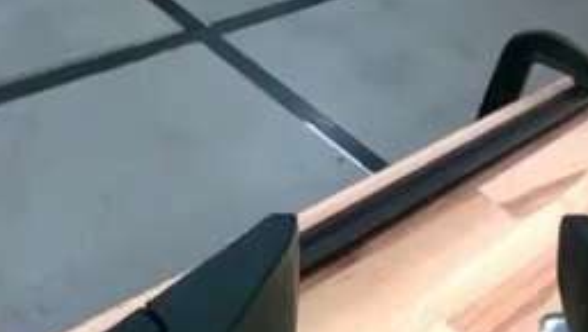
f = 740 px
Estimate the camera's range to point column 456, row 49. Answer: 2.40 m
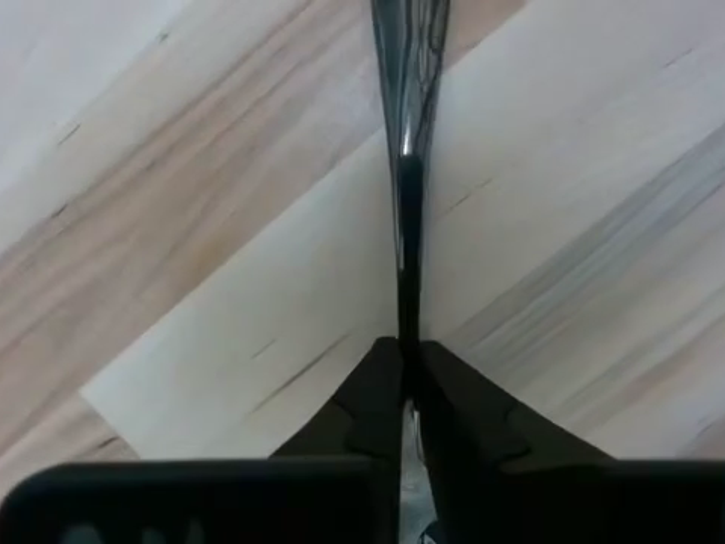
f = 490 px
Estimate the camera's range to point column 251, row 423. Answer: 0.11 m
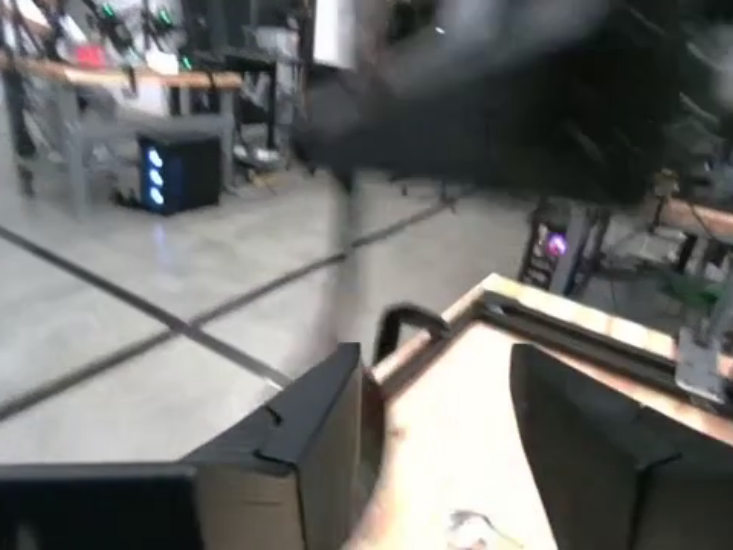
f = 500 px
Estimate the camera's range to point column 600, row 376. Answer: 0.64 m
